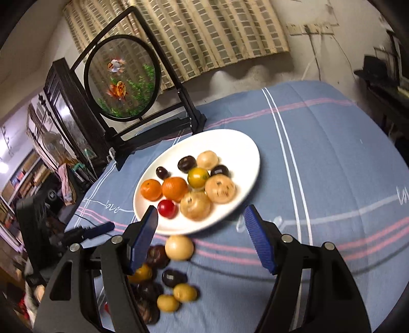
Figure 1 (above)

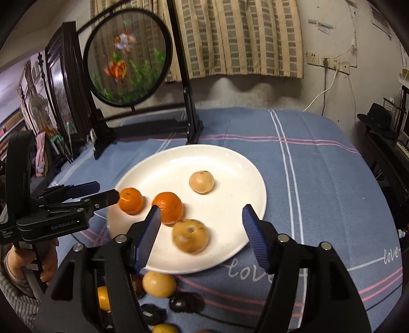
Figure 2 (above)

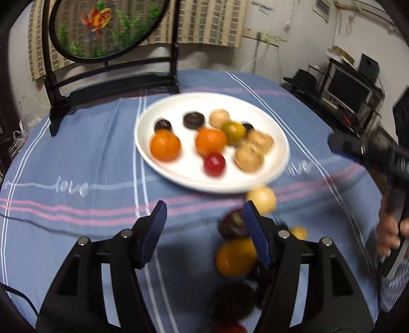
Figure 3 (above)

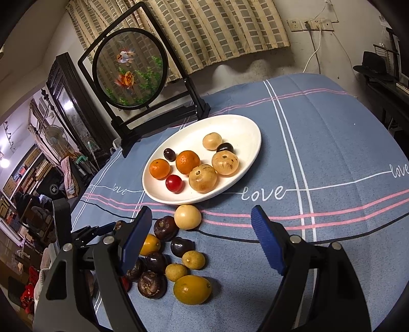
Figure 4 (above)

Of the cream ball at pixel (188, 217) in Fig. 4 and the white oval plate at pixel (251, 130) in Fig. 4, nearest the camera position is the cream ball.
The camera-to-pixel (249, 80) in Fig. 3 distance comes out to 0.495 metres.
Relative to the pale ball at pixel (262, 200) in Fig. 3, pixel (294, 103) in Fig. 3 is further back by 0.252 metres.
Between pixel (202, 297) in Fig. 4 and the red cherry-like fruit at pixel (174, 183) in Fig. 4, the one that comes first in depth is pixel (202, 297) in Fig. 4.
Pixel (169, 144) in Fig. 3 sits 0.199 metres from the camera.
